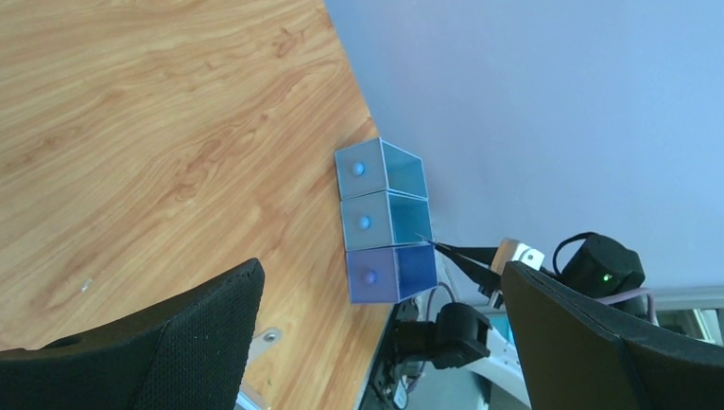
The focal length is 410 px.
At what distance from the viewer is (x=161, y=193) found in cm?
35.3

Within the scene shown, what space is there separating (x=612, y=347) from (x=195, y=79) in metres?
0.418

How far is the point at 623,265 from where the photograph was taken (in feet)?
1.412

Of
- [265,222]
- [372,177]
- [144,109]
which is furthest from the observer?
[372,177]

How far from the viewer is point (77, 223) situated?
0.961 ft

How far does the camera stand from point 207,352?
10.2cm

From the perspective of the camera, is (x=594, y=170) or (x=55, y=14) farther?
(x=594, y=170)

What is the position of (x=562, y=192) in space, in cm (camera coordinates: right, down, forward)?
(38.1, -2.3, 75.0)

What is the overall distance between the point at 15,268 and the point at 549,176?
2.445ft

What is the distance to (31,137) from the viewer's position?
278 mm

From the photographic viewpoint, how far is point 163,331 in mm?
82

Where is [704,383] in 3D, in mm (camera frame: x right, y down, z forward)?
(45, 24, 51)

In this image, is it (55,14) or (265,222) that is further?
(265,222)

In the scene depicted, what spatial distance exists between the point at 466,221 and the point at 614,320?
2.616 feet

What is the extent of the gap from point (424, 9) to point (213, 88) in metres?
0.388

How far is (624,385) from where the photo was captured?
68 millimetres

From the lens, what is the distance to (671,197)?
68.7 cm

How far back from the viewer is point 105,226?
0.309 meters

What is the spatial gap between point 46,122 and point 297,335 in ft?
1.015

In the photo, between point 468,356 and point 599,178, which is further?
point 599,178

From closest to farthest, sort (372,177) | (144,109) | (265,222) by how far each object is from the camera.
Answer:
1. (144,109)
2. (265,222)
3. (372,177)

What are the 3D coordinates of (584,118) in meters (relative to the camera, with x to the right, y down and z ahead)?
(0.372, -0.144, 0.659)

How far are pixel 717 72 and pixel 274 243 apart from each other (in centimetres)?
66.6
